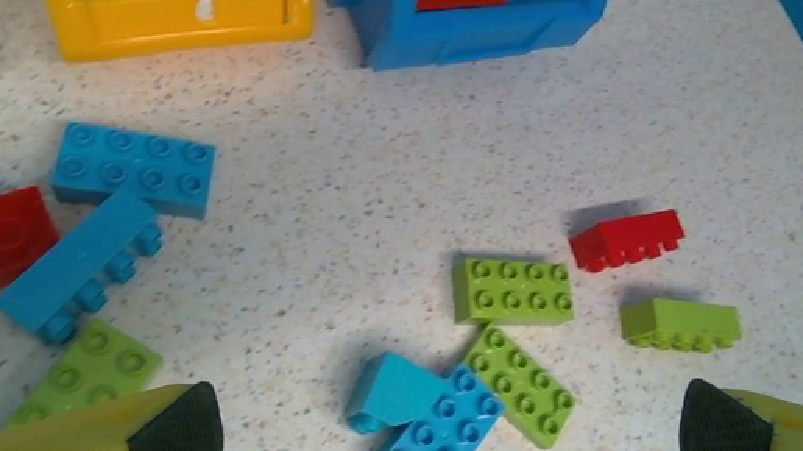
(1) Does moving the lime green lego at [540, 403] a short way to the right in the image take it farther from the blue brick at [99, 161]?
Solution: yes
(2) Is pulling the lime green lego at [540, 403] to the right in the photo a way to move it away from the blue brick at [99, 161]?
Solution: yes
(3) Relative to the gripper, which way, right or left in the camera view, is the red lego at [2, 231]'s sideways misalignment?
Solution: left
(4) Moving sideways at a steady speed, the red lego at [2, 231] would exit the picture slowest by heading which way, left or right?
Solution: right
